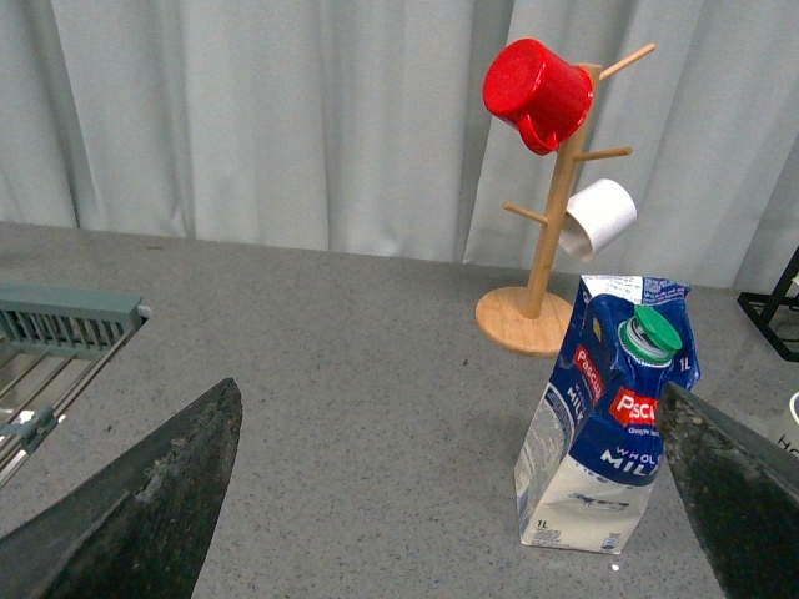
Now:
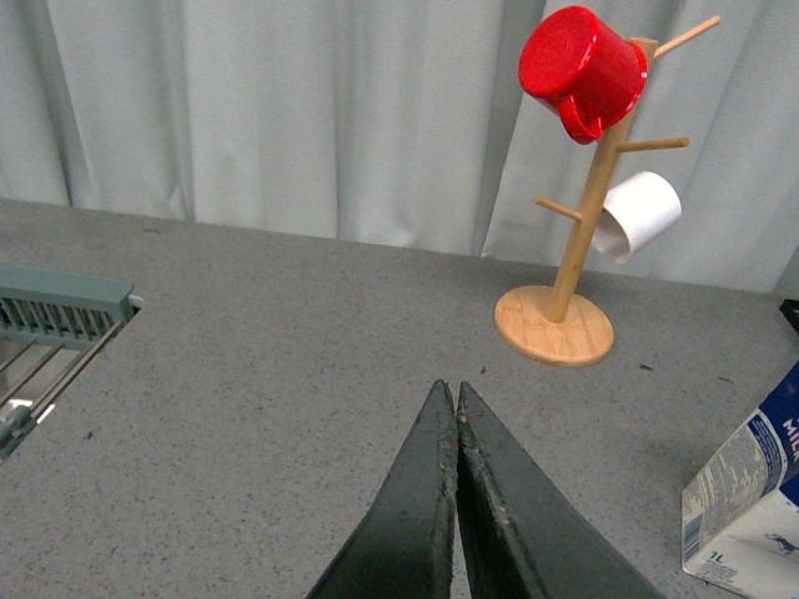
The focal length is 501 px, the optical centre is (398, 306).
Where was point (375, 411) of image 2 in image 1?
[367, 400]
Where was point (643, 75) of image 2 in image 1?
[589, 95]
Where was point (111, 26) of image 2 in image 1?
[118, 63]
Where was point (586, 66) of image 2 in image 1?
[538, 89]
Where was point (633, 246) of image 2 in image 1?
[595, 245]
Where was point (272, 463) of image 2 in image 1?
[276, 447]
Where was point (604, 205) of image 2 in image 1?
[567, 209]
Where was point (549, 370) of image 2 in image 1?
[526, 360]
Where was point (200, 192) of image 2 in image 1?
[200, 211]
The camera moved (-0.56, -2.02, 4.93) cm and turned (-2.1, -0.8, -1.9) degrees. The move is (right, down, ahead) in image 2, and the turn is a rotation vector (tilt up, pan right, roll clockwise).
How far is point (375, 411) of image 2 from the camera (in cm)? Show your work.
Same point in image 1: (367, 400)
Lens distortion: small
With the camera's turn undone = (367, 400) rotated by (2.1, 0.8, 1.9) degrees = (371, 380)
Shift in y = 380 - 411 = -31 px
Pixels from centre = 380 - 306 = 74 px
Depth = (focal length × move down - pixels from centre × move ahead) / shift = (501 × (-2.02) - 74 × 4.93) / (-31) = (-1012.02 - 364.82) / (-31) = -1376.84 / (-31) = 44.4 cm
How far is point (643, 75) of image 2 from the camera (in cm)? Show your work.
Same point in image 1: (589, 95)
Lens distortion: small
With the camera's turn undone = (589, 95) rotated by (2.1, 0.8, 1.9) degrees = (608, 79)
Shift in x = 608 - 643 = -35 px
Pixels from centre = 608 - 398 = 210 px
Depth = (focal length × move right - pixels from centre × move ahead) / shift = (501 × (-0.56) - 210 × 4.93) / (-35) = (-280.56 - 1035.3) / (-35) = -1315.86 / (-35) = 37.6 cm
